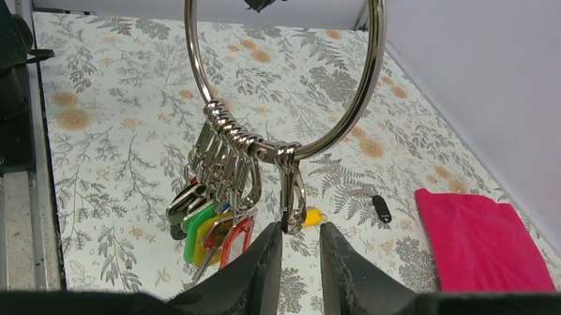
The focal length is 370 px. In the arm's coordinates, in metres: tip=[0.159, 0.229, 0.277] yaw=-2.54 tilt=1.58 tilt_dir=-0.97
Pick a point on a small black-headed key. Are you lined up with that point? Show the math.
Small black-headed key: pixel (382, 210)
Where the gripper would land if it went straight down: (301, 230)
Offset right in the picture ≈ 0.207 m
Offset up in the picture ≈ 0.245 m
Picture right, in the arm's axes = (cos(yaw), sin(yaw)) = (cos(-2.54), sin(-2.54)) = (-0.824, -0.566)
Picture up, in the arm's axes = (-sin(yaw), cos(yaw)) = (0.566, -0.824)
Move = offset right × picture right + offset up × picture up = 0.207 × (-0.824, -0.566) + 0.245 × (0.566, -0.824) = (-0.032, -0.319) m
Goal = tip + move = (0.159, 0.229) + (-0.032, -0.319) = (0.127, -0.090) m
Length of the move = √((-0.032)² + (-0.319)²) = 0.321 m
Lined up (within 0.02 m)? 0.321 ≥ 0.02, so no
